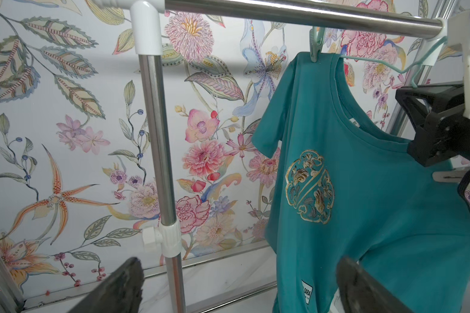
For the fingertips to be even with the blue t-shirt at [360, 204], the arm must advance 19.2 cm.
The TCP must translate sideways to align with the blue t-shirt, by 19.2 cm right.
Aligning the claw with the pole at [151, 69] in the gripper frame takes 8.0 cm left and 7.0 cm up.
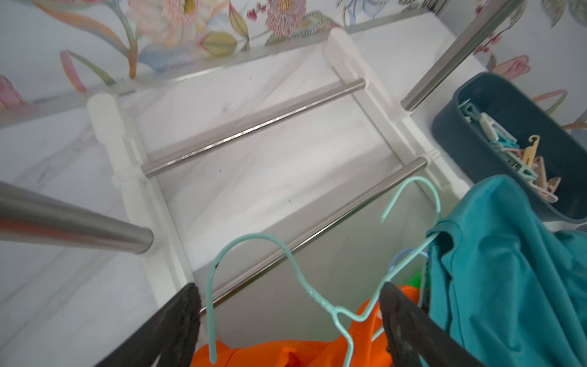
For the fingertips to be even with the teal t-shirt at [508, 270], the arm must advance 5.8 cm.
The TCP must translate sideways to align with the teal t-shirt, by 18.2 cm right.
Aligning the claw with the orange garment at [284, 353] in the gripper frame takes 0.4 cm left and 7.5 cm down.
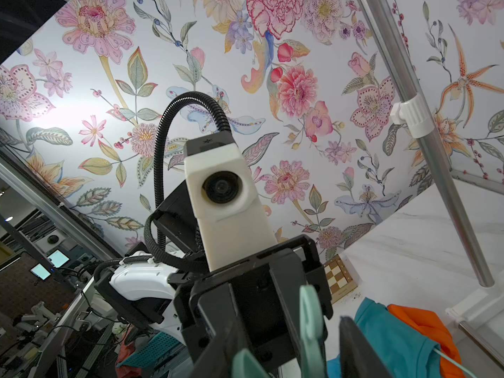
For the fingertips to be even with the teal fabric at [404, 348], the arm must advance 16.5 cm.
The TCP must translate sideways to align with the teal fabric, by 17.7 cm right.
